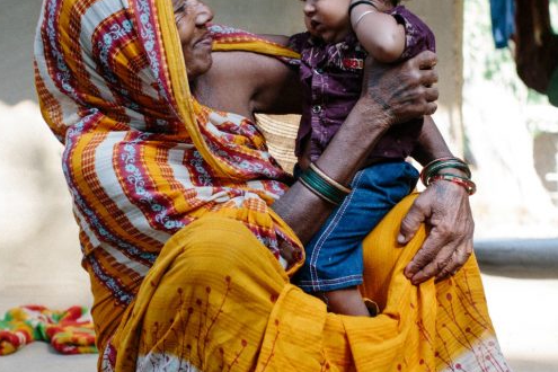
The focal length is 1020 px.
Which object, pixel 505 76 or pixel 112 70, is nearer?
pixel 112 70

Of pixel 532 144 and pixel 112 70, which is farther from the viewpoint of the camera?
pixel 532 144

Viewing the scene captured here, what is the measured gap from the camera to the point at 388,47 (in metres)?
2.36

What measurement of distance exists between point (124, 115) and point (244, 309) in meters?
0.62

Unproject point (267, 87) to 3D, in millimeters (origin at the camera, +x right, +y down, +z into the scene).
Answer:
(-31, -267, 2765)

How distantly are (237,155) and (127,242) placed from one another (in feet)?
1.14

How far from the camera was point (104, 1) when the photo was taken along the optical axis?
2.42 metres

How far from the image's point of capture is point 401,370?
2306 millimetres

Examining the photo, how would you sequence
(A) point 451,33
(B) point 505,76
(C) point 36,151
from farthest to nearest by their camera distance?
(B) point 505,76, (A) point 451,33, (C) point 36,151

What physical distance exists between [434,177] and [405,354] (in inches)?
21.0

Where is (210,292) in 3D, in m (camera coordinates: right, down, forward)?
(-0.15, 0.23, 2.20)

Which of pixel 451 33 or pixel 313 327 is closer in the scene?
pixel 313 327

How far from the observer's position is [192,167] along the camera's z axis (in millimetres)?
2497

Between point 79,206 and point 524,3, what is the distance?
7140 mm

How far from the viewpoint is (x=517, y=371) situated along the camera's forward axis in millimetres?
4075

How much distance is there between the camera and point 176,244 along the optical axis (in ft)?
7.46

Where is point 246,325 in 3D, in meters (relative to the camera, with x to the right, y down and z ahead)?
(-0.07, 0.30, 2.20)

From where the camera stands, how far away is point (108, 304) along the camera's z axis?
2591 millimetres

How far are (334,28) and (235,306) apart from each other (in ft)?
2.49

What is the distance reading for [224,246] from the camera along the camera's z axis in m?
2.20

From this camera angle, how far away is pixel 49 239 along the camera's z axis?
5.13 m

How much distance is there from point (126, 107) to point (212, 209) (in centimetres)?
35

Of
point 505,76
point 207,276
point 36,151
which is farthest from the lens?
point 505,76
